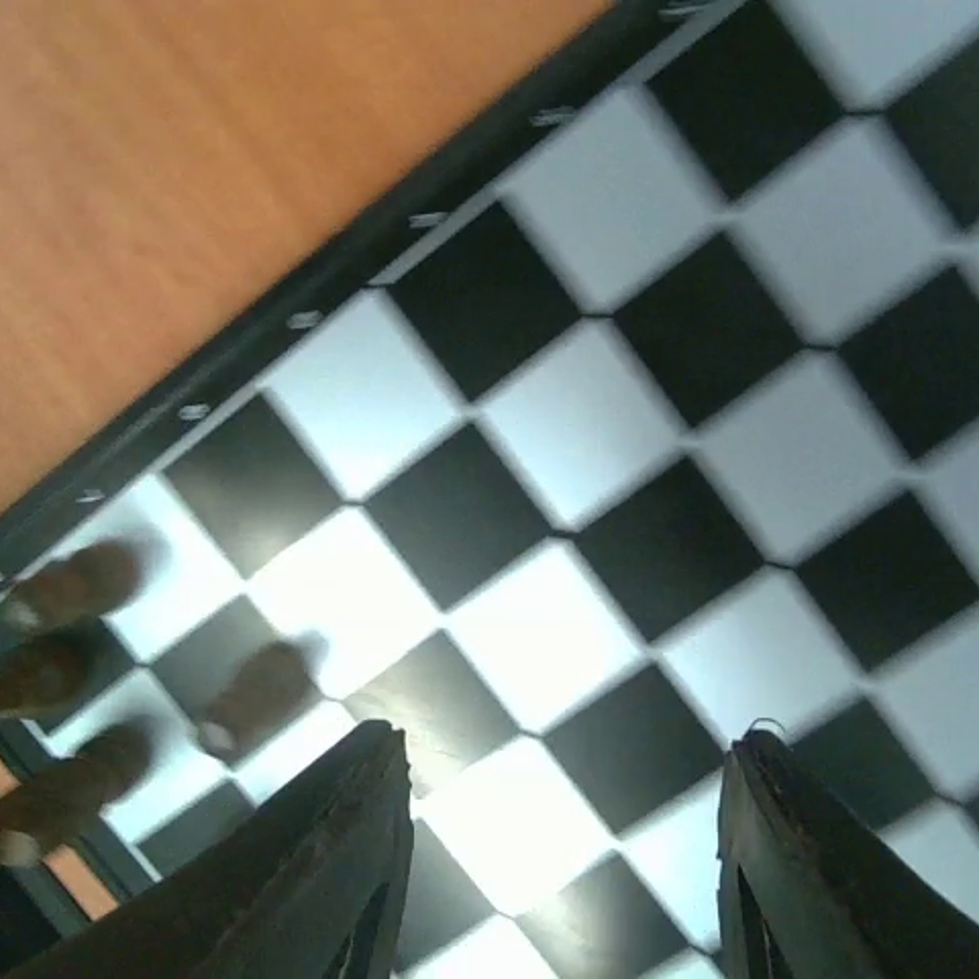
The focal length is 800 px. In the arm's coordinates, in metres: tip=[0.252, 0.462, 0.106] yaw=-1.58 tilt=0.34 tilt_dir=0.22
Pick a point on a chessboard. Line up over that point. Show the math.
Chessboard: at (765, 378)
Where the gripper would land: (605, 605)
Gap right in the picture ≈ 0.033 m
Gap up in the picture ≈ 0.047 m
Picture right, in the arm's axes = (cos(yaw), sin(yaw)) = (cos(-1.58), sin(-1.58)) = (-0.009, -1.000)
Picture up, in the arm's axes = (-sin(yaw), cos(yaw)) = (1.000, -0.009)
Move = gap right × picture right + gap up × picture up = 0.033 × (-0.009, -1.000) + 0.047 × (1.000, -0.009) = (0.047, -0.033) m
Goal = tip + move = (0.252, 0.462) + (0.047, -0.033) = (0.299, 0.429) m
Length of the move = √(0.047² + (-0.033)²) = 0.057 m
Already lined up (within 0.02 m)? 0.057 ≥ 0.02, so no
